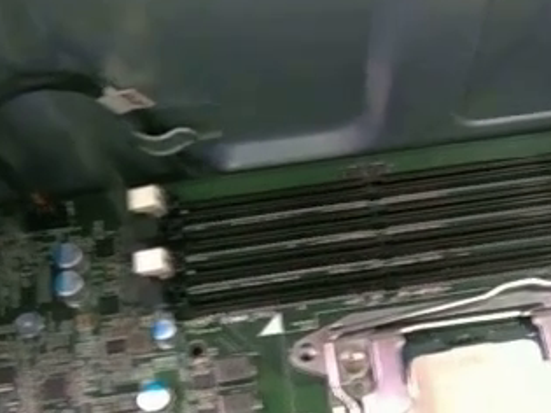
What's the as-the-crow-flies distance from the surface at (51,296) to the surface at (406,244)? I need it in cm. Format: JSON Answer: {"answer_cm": 11.0}
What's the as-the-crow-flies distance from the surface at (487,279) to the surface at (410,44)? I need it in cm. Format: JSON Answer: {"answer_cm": 7.4}
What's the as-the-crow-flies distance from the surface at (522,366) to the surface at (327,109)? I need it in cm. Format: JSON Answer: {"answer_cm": 9.4}
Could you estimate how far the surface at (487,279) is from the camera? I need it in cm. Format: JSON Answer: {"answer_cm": 20.9}
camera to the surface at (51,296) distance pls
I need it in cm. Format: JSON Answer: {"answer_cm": 21.4}
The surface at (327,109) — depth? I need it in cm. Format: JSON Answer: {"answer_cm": 21.1}
